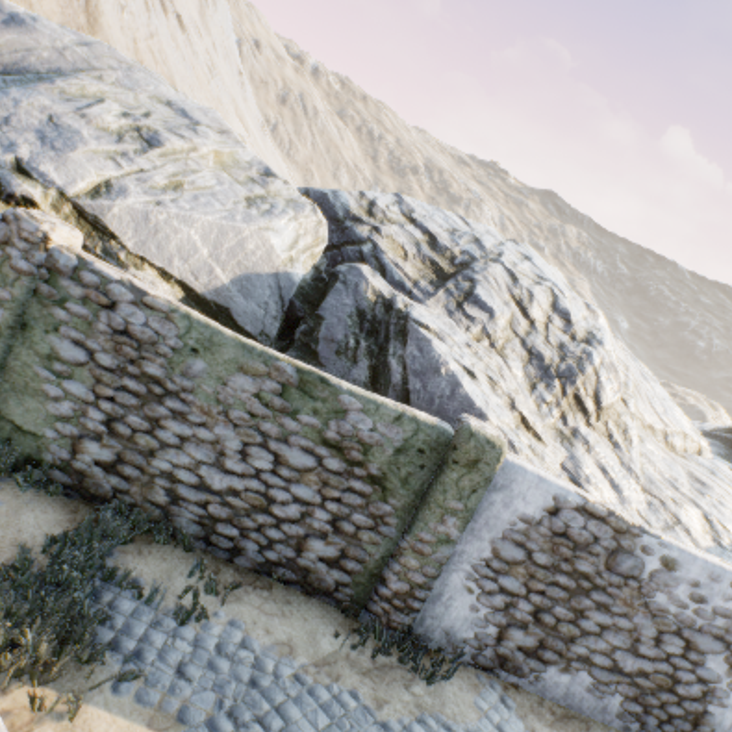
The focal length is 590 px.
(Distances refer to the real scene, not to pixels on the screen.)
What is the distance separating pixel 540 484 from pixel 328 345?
441cm

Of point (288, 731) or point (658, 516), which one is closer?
point (288, 731)

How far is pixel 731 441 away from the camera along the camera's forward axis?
2600cm

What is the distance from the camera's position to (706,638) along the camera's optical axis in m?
8.13

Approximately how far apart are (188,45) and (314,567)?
154ft

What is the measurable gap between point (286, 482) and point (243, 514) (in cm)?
76

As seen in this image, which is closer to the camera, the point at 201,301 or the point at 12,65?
the point at 201,301

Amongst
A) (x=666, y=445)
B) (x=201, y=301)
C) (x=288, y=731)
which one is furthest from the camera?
(x=666, y=445)

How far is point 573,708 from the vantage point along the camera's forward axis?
8.51 metres

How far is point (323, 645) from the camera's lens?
7658 mm

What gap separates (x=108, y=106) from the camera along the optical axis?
1114 centimetres

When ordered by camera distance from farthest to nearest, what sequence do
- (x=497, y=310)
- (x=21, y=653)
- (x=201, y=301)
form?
(x=497, y=310) → (x=201, y=301) → (x=21, y=653)

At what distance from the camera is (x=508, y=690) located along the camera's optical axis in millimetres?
8337

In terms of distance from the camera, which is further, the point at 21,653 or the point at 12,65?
the point at 12,65

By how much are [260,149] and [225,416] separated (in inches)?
2349

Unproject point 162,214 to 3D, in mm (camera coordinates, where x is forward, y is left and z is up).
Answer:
(9843, 3236, 2453)

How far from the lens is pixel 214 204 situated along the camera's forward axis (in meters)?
10.7

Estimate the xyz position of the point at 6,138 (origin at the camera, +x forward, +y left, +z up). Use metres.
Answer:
(9.39, 5.37, 3.44)

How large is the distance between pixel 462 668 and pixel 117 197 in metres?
8.67

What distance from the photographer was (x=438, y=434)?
7798 millimetres

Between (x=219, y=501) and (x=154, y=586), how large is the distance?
1.40 metres

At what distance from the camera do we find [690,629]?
8.12 m

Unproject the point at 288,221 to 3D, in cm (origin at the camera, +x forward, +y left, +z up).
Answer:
(1178, 147, 284)
